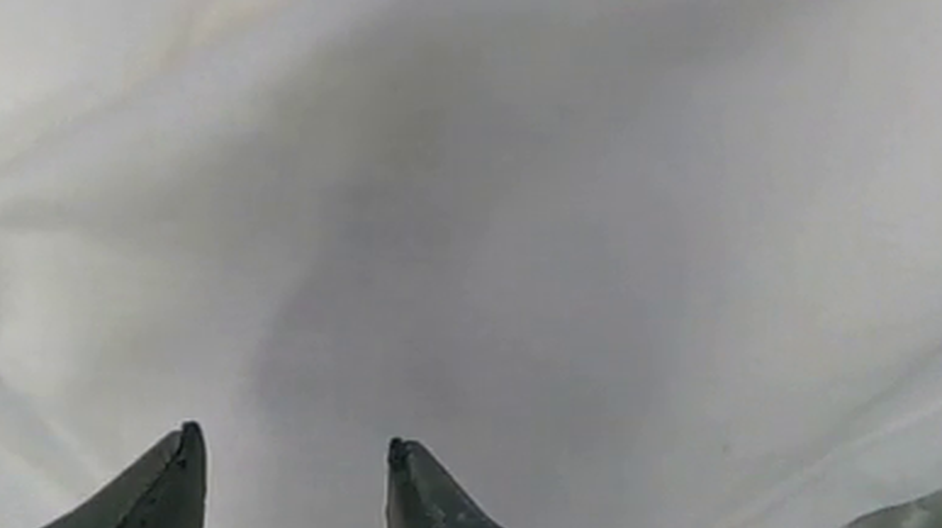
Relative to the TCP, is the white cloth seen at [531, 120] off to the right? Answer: Yep.
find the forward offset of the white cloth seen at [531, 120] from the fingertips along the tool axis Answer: About 62 millimeters.
